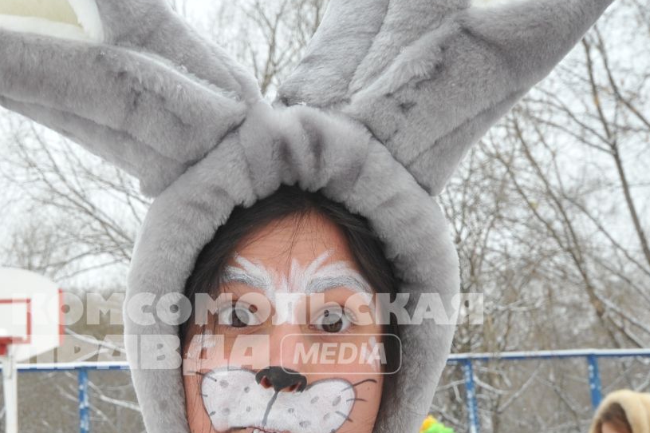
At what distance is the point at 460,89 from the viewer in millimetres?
1235

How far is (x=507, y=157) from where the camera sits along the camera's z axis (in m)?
13.3

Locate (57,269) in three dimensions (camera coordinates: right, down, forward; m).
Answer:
(-4.89, 0.94, 15.67)

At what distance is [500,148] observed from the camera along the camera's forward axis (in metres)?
13.6

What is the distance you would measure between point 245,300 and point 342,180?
0.20 metres

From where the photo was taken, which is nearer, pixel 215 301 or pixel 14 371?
pixel 215 301

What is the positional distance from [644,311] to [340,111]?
1464cm

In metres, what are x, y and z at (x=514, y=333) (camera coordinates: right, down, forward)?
(2.13, 1.37, 10.55)

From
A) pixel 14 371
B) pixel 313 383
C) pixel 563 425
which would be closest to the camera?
pixel 313 383

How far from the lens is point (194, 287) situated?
1.15 meters

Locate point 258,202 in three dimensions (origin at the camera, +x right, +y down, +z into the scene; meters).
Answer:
(-0.09, -0.02, 1.18)

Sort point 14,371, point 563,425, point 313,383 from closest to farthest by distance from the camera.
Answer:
point 313,383 → point 14,371 → point 563,425

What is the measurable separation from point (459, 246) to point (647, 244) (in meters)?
5.56

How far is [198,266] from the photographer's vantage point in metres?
1.16

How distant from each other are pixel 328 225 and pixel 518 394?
9224 mm

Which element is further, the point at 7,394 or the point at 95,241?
the point at 95,241

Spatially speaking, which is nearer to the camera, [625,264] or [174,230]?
[174,230]

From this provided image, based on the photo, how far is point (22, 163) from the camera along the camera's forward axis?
15647mm

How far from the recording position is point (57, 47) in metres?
1.04

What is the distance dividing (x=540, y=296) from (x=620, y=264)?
3.07 meters

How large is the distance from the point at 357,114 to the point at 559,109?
13.8 m

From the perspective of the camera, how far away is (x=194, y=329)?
1136mm

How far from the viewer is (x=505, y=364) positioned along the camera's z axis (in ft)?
30.4
